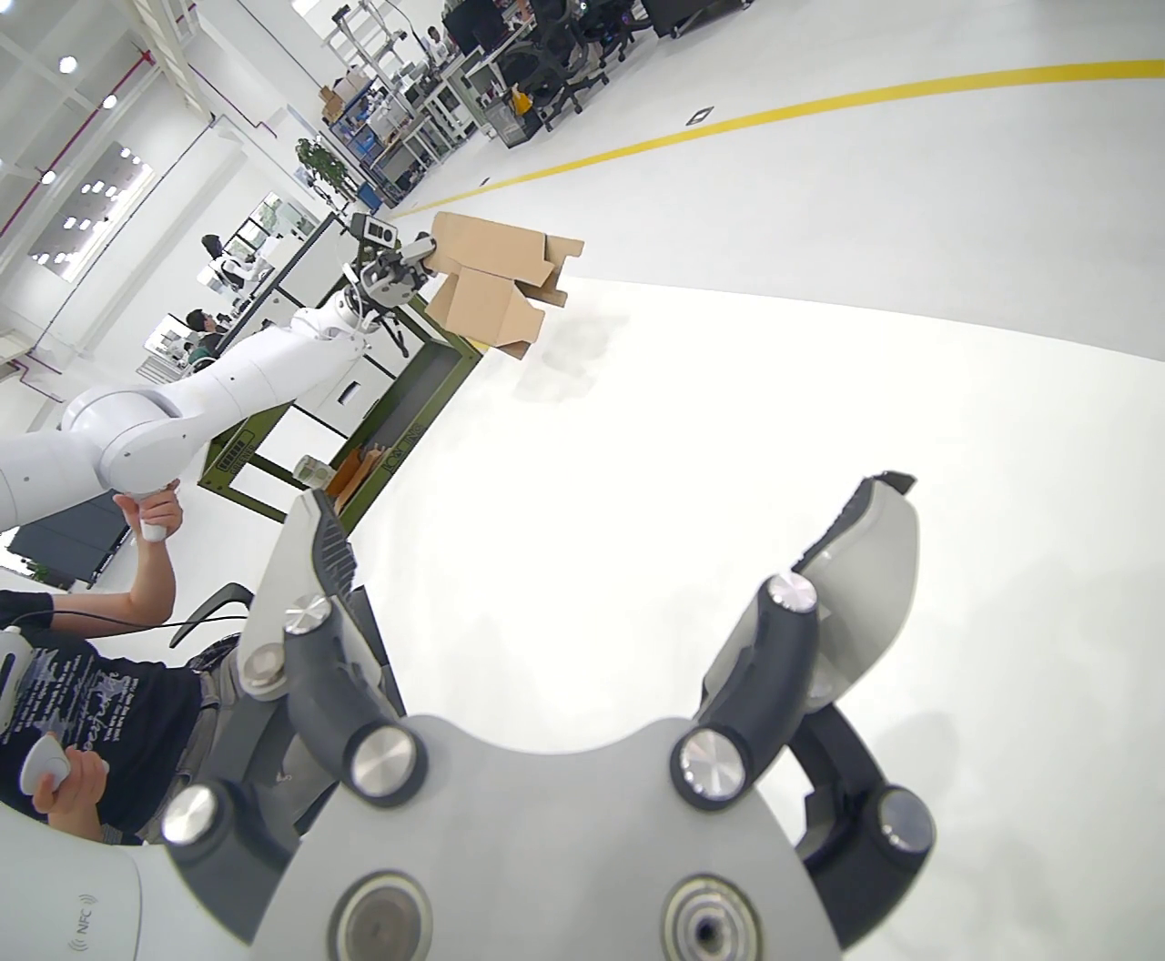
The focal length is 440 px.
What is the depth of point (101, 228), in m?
3.860
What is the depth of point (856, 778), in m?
0.069
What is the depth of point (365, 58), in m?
3.635
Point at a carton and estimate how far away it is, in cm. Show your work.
Location: (499, 268)
Edge pixels: (484, 343), (510, 225)
Apparent size = √((510 - 484)² + (343 - 225)²) = 121 px
Real size ≈ 15.8 cm
Depth = focal length × real size / apparent size = 440 × 15.8 / 121 = 57.5 cm
